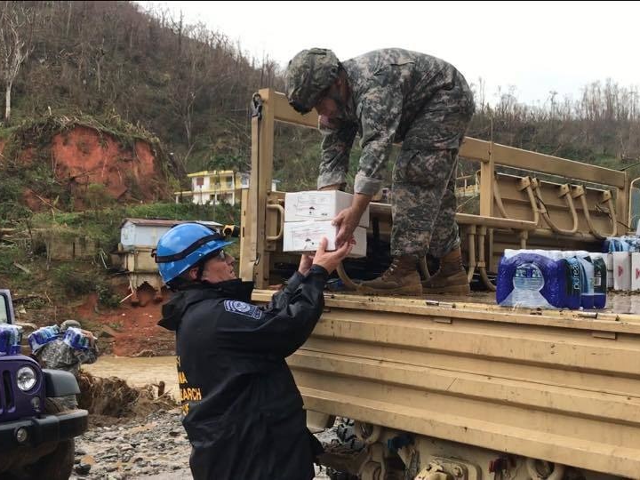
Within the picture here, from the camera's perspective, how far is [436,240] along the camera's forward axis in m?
3.95

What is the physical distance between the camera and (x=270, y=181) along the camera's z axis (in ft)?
12.3

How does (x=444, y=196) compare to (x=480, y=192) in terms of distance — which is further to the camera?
(x=480, y=192)

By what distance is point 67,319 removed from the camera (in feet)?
55.9

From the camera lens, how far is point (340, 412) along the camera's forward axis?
2929 mm

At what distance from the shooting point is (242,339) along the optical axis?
2.67 meters

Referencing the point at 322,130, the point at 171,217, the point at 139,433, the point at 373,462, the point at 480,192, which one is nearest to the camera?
the point at 373,462

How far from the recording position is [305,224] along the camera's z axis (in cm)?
323

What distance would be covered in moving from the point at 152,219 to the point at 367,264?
17903 mm

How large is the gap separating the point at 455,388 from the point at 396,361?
0.31m

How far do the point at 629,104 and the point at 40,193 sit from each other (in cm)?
2394

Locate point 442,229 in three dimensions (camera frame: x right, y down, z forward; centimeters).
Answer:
(70, -6, 394)

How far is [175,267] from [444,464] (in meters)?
1.33

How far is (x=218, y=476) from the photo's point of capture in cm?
267

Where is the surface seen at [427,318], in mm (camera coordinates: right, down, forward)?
(414, 304, 2678)

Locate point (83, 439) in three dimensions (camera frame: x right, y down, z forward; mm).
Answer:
(-2301, 1943, 6941)

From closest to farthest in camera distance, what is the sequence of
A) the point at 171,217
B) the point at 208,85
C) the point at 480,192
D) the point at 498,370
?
the point at 498,370, the point at 480,192, the point at 171,217, the point at 208,85

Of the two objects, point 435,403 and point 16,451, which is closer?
point 435,403

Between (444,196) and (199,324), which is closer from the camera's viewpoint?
(199,324)

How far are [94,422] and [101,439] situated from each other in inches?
29.7

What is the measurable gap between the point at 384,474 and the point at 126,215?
812 inches

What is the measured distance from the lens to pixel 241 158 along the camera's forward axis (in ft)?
104

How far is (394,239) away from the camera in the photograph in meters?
3.61
